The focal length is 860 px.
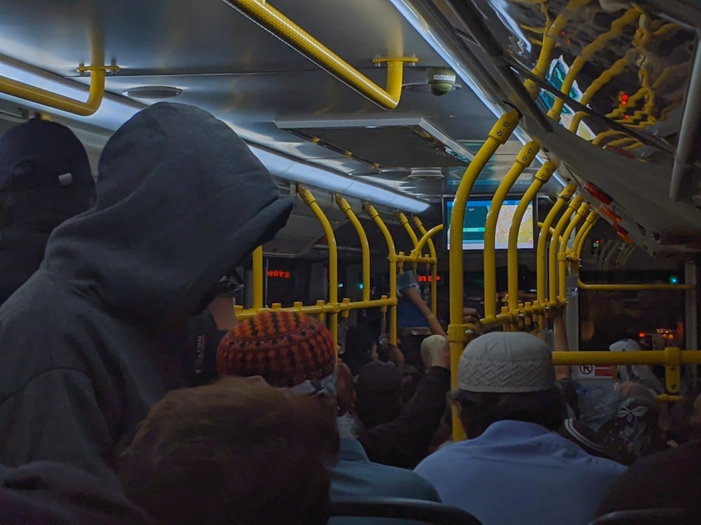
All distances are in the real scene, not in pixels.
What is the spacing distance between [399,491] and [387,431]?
1.13m

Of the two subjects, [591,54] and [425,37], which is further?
[425,37]

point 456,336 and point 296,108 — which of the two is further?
point 296,108

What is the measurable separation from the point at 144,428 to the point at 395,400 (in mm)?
2582

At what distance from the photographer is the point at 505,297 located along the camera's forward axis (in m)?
8.12

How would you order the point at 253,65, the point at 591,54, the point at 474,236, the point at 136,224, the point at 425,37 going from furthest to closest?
the point at 474,236 > the point at 253,65 > the point at 425,37 > the point at 591,54 > the point at 136,224

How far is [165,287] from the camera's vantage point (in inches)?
50.8

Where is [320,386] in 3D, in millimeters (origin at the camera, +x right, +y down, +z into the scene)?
(-51, 211, 1468)

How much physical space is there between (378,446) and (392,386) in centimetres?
95

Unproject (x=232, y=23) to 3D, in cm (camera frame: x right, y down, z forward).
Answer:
(-41, -83, 297)

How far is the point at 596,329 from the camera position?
9.85 m

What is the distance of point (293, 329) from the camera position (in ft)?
4.99

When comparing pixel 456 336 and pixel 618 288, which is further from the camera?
pixel 618 288

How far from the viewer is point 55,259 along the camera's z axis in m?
1.29

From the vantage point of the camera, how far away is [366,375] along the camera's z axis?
11.4ft

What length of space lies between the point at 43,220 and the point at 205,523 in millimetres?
948

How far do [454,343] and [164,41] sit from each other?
1.66 meters

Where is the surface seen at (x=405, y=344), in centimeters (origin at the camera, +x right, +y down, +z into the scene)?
(54, 81, 845)

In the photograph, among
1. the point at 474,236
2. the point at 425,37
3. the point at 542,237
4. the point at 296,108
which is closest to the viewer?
the point at 425,37

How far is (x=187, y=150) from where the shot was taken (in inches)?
54.5

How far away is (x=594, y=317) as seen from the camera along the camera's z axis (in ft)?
32.4

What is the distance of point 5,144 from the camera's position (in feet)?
5.45

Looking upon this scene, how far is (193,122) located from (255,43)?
1.96m
